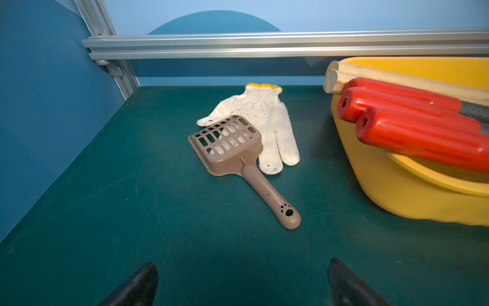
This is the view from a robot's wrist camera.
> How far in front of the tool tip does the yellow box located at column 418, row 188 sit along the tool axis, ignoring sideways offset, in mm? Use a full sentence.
Measured along the approach axis, the fingertips are short of the yellow box located at column 418, row 188 by 49 millimeters.
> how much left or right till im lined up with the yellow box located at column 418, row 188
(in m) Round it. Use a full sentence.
The left/right displacement of the yellow box located at column 418, row 188 relative to the tool tip is 0.14 meters right.
